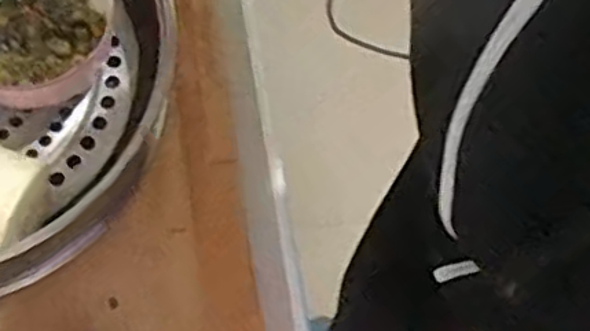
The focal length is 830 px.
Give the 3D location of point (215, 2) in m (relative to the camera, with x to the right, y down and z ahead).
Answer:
(-0.077, -0.156, 0.784)

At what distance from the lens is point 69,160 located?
2.066ft

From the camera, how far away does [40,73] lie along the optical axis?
0.636 metres

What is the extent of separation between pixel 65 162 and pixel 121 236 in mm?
72

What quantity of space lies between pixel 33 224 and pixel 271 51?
323 mm

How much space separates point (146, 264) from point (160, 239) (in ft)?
0.072

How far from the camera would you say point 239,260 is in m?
0.649

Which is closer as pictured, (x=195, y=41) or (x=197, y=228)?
(x=197, y=228)

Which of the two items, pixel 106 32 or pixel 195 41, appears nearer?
pixel 106 32

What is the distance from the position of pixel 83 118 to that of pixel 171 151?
0.075 m

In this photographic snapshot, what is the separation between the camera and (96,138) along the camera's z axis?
64.2 cm

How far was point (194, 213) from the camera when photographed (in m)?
0.653

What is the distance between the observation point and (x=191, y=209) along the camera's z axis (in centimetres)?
65.4

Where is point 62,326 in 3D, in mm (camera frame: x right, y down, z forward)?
(-170, 117, 597)

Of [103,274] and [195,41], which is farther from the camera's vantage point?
[195,41]

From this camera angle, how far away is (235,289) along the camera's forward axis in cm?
63.8

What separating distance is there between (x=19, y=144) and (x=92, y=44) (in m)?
0.099

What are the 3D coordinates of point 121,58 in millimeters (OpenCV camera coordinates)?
(-142, -87, 663)

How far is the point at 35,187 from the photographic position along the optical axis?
0.560m

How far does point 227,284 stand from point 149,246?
6.6cm

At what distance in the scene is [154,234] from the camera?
63.7cm
